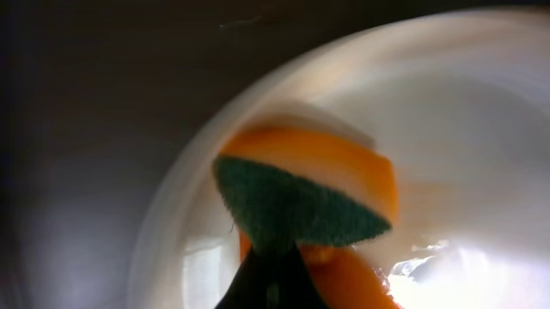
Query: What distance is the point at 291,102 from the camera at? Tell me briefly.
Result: Its depth is about 97 mm.
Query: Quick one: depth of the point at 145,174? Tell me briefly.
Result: Estimated at 99 mm.
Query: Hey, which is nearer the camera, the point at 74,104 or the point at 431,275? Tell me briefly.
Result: Closer: the point at 74,104
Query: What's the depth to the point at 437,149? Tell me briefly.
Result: About 103 mm.
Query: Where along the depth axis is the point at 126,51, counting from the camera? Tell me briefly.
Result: Depth: 90 mm.
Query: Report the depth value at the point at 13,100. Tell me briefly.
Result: Estimated at 89 mm.
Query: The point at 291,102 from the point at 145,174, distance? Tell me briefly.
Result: ~58 mm
